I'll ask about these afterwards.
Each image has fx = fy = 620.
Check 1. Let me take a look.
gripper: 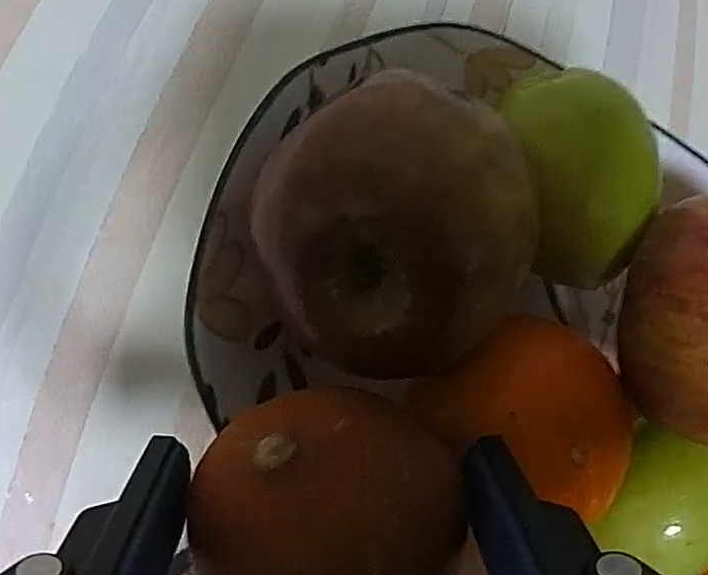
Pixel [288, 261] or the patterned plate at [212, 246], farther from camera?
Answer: The patterned plate at [212, 246]
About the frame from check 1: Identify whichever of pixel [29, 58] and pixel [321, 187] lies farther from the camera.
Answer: Pixel [29, 58]
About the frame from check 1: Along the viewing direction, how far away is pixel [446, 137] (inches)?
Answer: 4.3 in
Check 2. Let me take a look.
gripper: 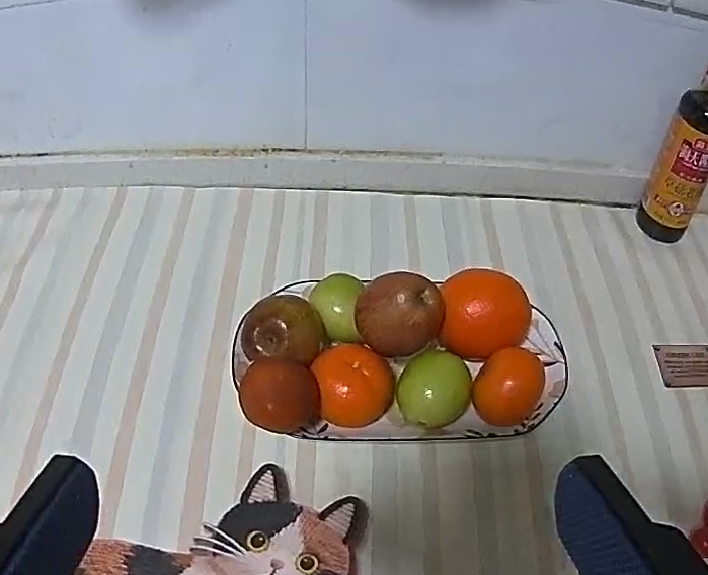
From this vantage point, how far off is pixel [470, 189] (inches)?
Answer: 26.4 in
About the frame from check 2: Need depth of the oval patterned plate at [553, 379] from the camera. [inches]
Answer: 19.4 in
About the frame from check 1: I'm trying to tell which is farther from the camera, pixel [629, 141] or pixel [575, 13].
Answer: Pixel [575, 13]
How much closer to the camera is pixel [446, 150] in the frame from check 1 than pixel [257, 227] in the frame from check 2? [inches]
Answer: 20.4 in
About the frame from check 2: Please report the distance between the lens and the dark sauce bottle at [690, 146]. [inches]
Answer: 21.9 in
